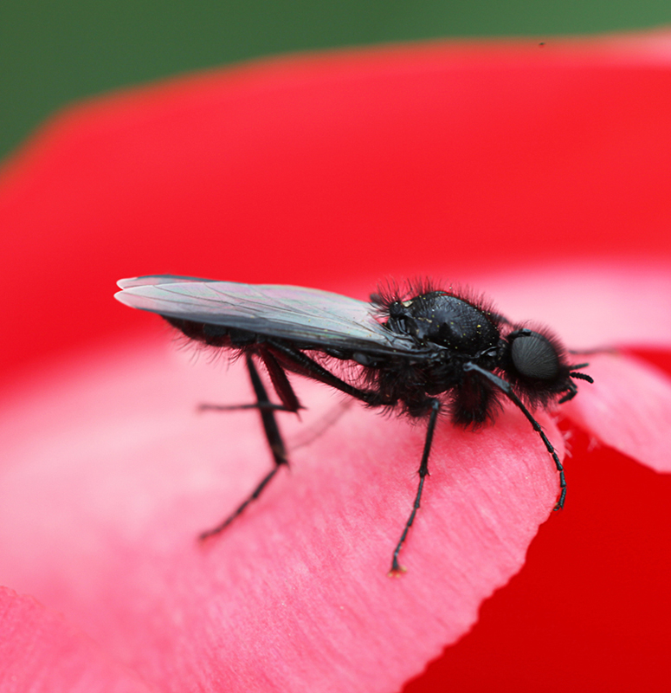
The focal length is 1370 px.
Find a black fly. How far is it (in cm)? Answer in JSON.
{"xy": [383, 344], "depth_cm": 3.4}
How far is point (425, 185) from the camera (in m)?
0.040
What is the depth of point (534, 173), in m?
0.039
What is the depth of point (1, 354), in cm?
3.9
